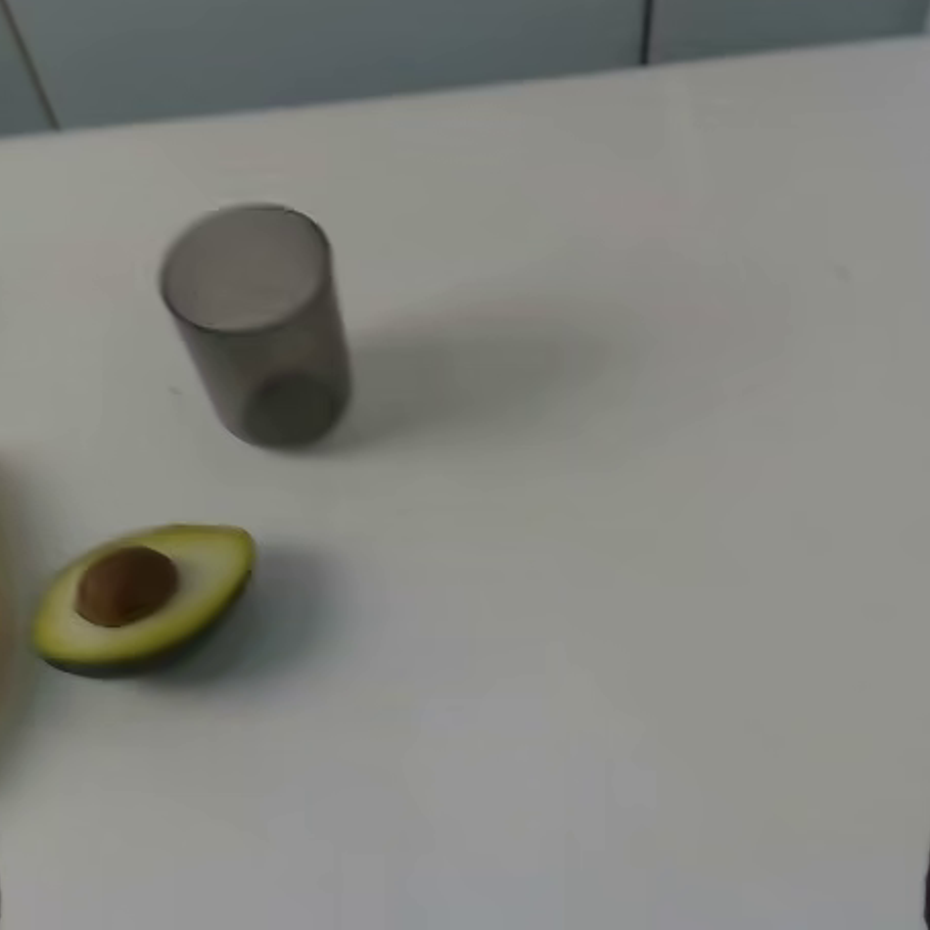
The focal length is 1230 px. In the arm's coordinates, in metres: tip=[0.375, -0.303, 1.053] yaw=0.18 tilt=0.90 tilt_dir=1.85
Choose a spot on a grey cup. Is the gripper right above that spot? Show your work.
Grey cup: pixel (256, 321)
Where the gripper would land: below the picture
Gap right in the picture: about -0.103 m
Gap up in the picture: about 0.257 m
Picture right, in the arm's axes = (cos(yaw), sin(yaw)) = (cos(0.18), sin(0.18)) = (0.984, 0.179)
Picture up, in the arm's axes = (-sin(yaw), cos(yaw)) = (-0.179, 0.984)
Move = gap right * picture right + gap up * picture up = -0.103 * (0.984, 0.179) + 0.257 * (-0.179, 0.984) = (-0.147, 0.234) m
Goal = tip + move = (0.375, -0.303) + (-0.147, 0.234) = (0.228, -0.069) m
Distance to move = sqrt((-0.147)^2 + 0.234^2) = 0.276 m
Lined up (within 0.02 m)? 0.276 >= 0.02, so no
